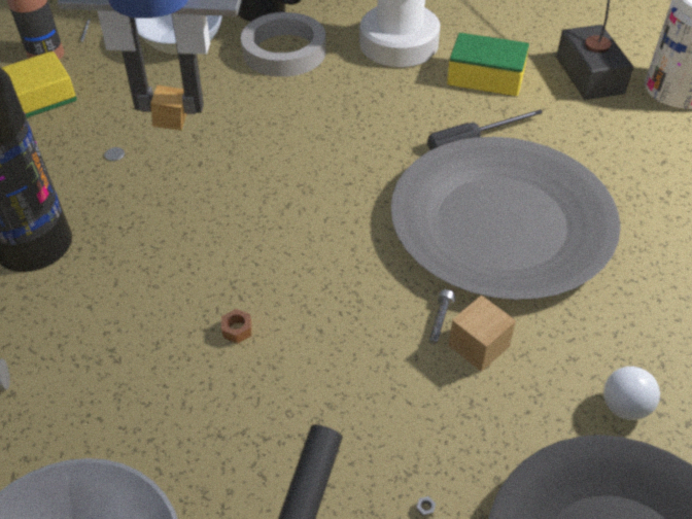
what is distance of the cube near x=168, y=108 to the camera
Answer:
64.1 centimetres
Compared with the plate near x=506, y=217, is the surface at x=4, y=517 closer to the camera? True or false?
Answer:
true
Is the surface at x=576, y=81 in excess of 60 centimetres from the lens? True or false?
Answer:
true
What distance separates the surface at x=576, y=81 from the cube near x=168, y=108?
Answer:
51.9 centimetres
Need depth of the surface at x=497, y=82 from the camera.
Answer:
92.8 centimetres
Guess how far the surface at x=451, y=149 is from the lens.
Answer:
84.9 centimetres
